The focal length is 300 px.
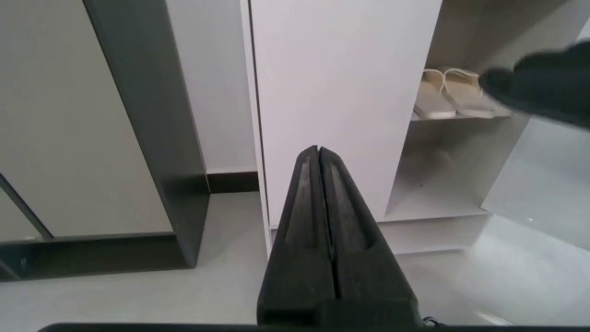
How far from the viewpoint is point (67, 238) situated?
0.59 m

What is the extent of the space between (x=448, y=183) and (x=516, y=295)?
27.8 centimetres

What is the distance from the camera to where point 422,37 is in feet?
1.32

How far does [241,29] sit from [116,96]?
0.31m

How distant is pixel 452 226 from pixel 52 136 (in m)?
0.78

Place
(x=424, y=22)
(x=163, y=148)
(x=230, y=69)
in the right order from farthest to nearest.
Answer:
(x=230, y=69), (x=163, y=148), (x=424, y=22)

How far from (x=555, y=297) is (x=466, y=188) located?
296 mm

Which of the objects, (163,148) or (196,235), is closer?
(163,148)

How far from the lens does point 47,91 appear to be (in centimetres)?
40.5

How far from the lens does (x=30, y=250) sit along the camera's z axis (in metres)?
0.69

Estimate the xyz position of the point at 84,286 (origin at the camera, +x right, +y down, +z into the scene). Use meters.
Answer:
(-0.458, 0.256, 0.671)

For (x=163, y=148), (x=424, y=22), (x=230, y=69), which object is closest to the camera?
(x=424, y=22)

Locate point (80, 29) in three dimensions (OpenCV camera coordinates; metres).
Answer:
(-0.249, -0.166, 0.359)

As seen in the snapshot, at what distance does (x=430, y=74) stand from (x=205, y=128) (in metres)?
0.52

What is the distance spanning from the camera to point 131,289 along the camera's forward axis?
66.6cm

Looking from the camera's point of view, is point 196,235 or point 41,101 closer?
point 41,101

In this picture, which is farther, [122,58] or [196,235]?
[196,235]

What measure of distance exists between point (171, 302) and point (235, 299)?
0.448ft

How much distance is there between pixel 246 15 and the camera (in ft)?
1.19

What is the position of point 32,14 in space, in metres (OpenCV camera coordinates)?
(-0.295, -0.178, 0.348)

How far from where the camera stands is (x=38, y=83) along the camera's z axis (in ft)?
1.31

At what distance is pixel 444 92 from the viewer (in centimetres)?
59.5

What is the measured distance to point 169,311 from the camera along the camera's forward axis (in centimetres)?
63.5
